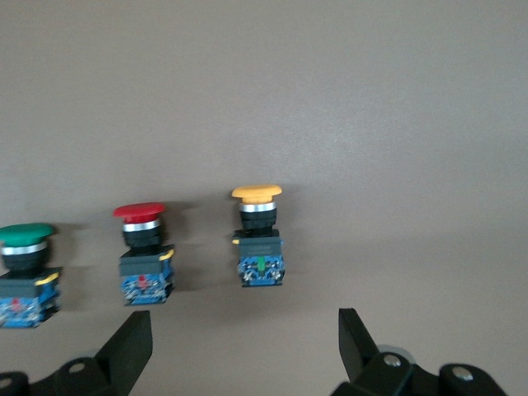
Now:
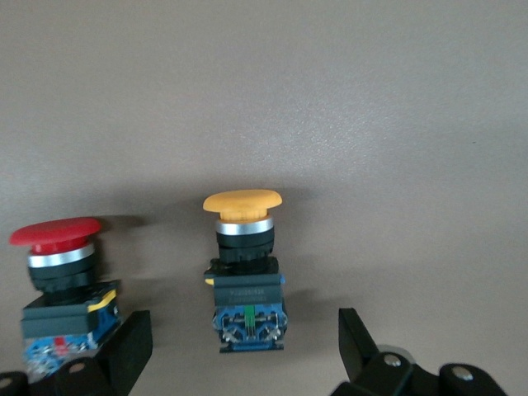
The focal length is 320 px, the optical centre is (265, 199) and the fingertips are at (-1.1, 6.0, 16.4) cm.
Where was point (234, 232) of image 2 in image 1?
[252, 210]
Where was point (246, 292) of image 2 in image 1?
[259, 248]
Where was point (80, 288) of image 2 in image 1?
[154, 245]
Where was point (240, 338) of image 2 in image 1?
[255, 278]
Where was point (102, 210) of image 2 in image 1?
[165, 198]
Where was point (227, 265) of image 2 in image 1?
[247, 230]
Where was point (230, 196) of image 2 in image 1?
[249, 188]
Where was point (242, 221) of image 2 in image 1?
[256, 203]
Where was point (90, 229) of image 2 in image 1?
[159, 209]
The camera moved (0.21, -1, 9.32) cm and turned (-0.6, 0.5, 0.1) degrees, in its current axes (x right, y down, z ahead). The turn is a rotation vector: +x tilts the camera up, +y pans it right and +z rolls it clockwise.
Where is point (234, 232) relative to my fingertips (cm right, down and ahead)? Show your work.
Match in image 1: (252, 210)
Lens distortion: small
Corrected for the turn = (252, 210) rotated by (0.6, -0.5, -0.1) degrees = (249, 207)
Parallax in y = 207 - 232 = -25 px
Pixels from centre = 207 - 199 = 8 px
Depth = (focal length × move down - pixels from centre × move ahead) / parallax = (320 × (-1) - 8 × 9.32) / (-25) = (-320 - 74.56) / (-25) = -394.56 / (-25) = 15.8 cm
Right of the camera = (x - centre x) × depth / focal length = (234 - 265) × 15.8 / 320 = -1.5 cm
Down from the camera = (y - centre y) × depth / focal length = (232 - 199) × 15.8 / 320 = 1.6 cm
Offset = (right, down, depth) - fingertips = (-1.5, 1.6, 15.8) - (-1.1, 6.0, 16.4) = (-0.4, -4.4, -0.6) cm
Between the fingers? no
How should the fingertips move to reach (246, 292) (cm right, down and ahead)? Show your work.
Match in image 1: (259, 248)
Lens distortion: small
Corrected for the turn = (259, 248) rotated by (0.6, -0.5, -0.1) degrees = (256, 245)
Parallax in y = 245 - 292 = -47 px
Pixels from centre = 245 - 199 = 46 px
Depth = (focal length × move down - pixels from centre × move ahead) / parallax = (320 × (-1) - 46 × 9.32) / (-47) = (-320 - 428.72) / (-47) = -748.72 / (-47) = 15.9 cm
Right of the camera = (x - centre x) × depth / focal length = (246 - 265) × 15.9 / 320 = -0.9 cm
Down from the camera = (y - centre y) × depth / focal length = (292 - 199) × 15.9 / 320 = 4.6 cm
Offset = (right, down, depth) - fingertips = (-0.9, 4.6, 15.9) - (-1.1, 6.0, 16.4) = (0.2, -1.4, -0.5) cm
Between the fingers? maybe
